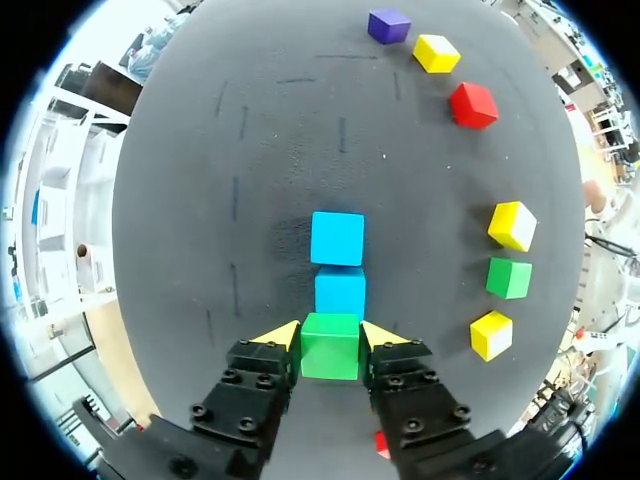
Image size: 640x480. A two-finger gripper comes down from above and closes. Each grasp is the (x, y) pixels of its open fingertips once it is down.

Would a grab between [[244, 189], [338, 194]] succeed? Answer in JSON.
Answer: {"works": false, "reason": "slips"}

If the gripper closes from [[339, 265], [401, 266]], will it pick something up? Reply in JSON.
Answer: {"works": false, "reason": "finger_hits_object"}

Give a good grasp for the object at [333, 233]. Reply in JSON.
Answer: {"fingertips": [[301, 235], [376, 238]]}

